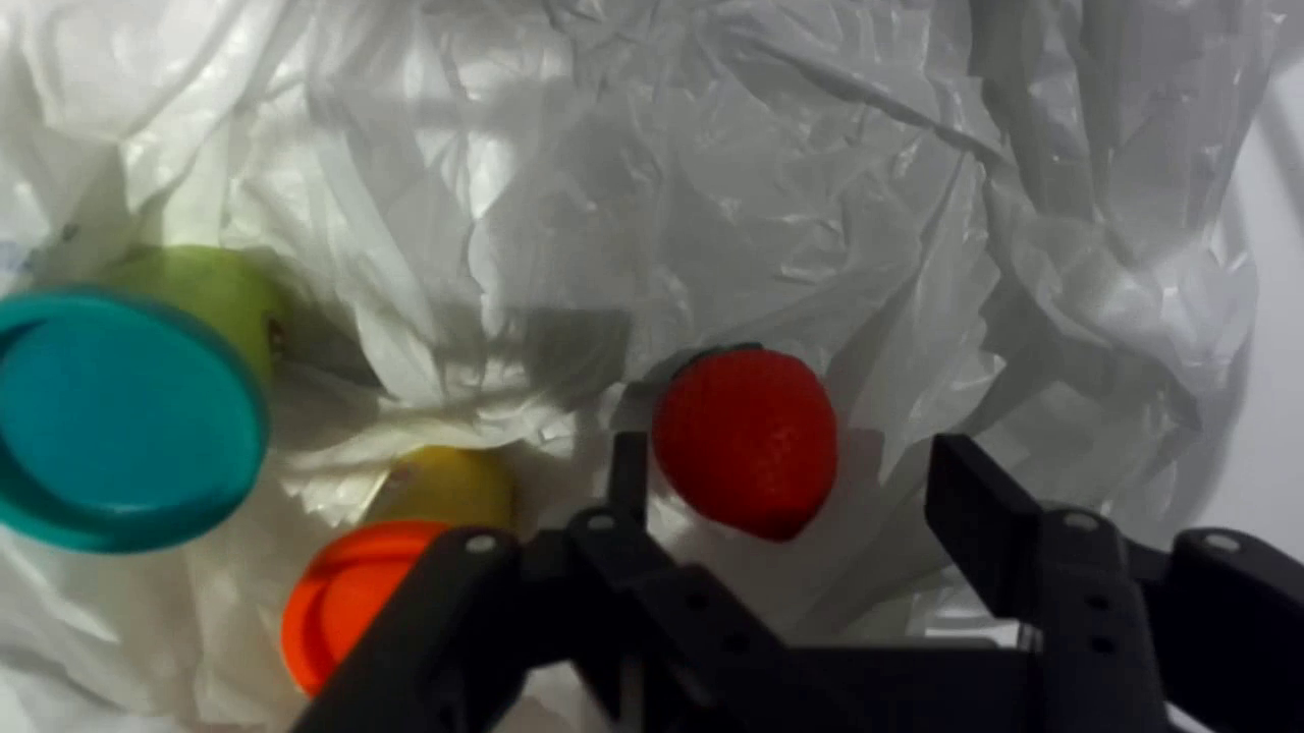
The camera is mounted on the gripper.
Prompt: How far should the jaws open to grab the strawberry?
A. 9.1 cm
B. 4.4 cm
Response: B. 4.4 cm

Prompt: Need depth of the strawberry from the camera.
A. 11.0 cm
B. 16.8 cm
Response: B. 16.8 cm

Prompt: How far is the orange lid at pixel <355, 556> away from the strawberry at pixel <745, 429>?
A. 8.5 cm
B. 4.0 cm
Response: A. 8.5 cm

